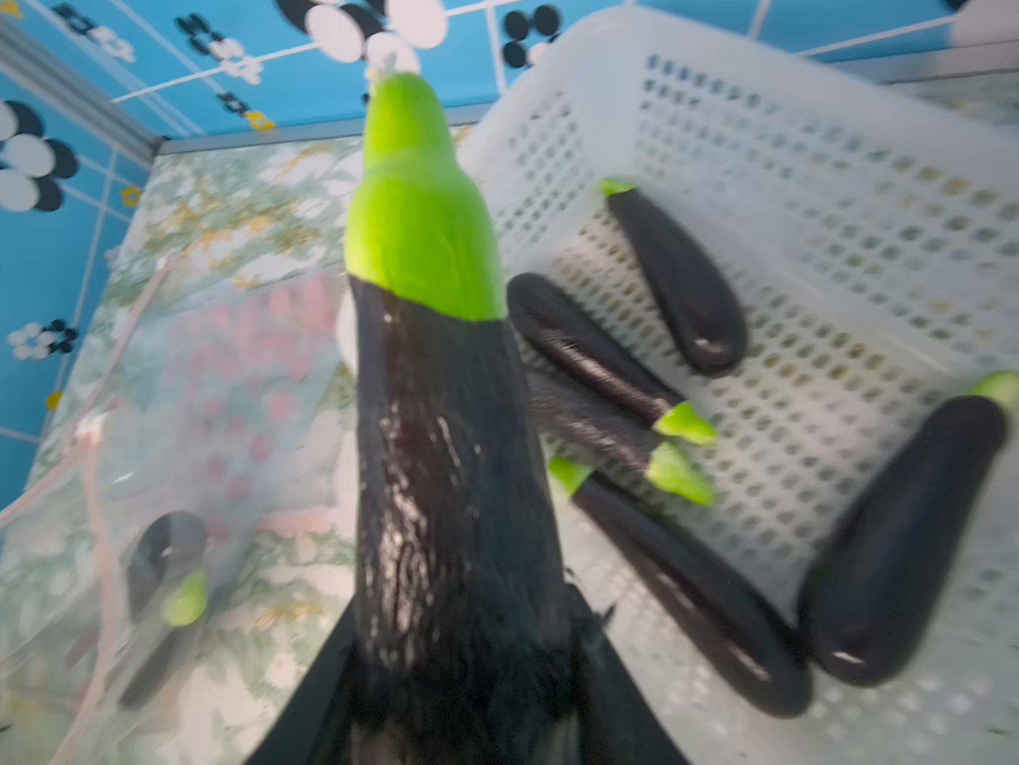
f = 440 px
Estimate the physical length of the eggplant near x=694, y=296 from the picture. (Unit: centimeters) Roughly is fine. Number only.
12
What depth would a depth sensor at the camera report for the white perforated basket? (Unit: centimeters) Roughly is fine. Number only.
22
